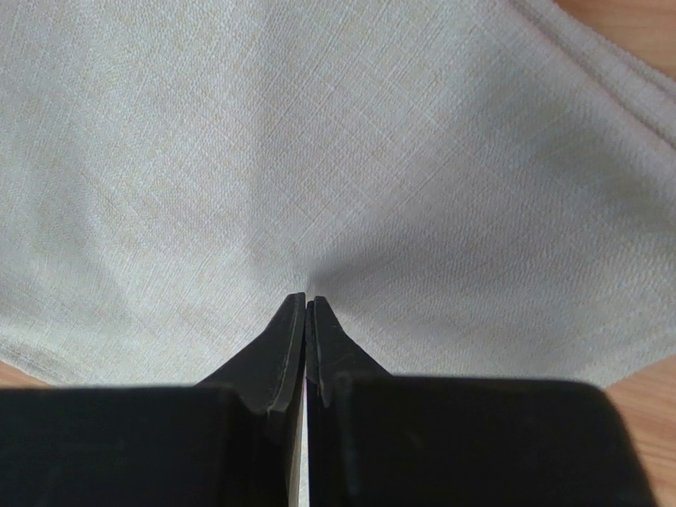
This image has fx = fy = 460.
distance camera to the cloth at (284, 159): 0.138 meters
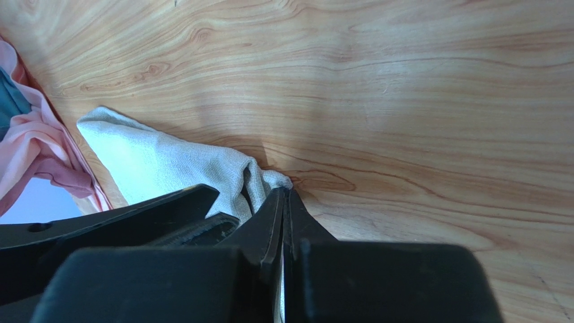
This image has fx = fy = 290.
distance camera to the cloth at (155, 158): 0.212 meters
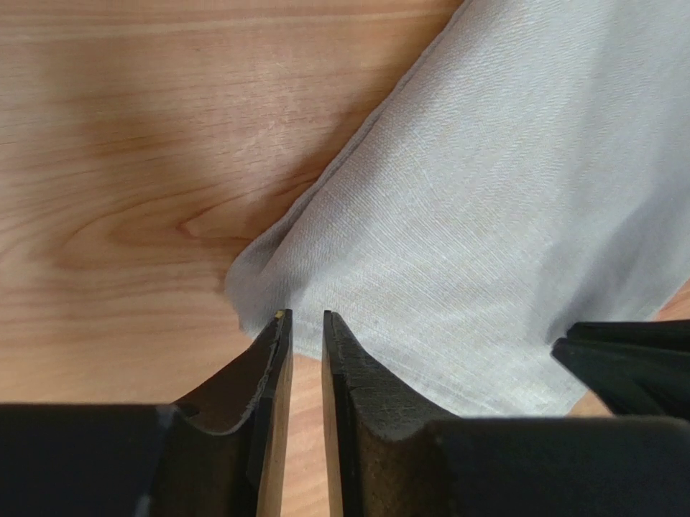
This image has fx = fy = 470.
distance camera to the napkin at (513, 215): 0.204 meters
